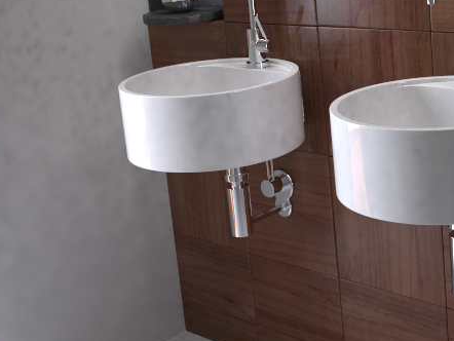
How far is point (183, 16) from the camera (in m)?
2.423
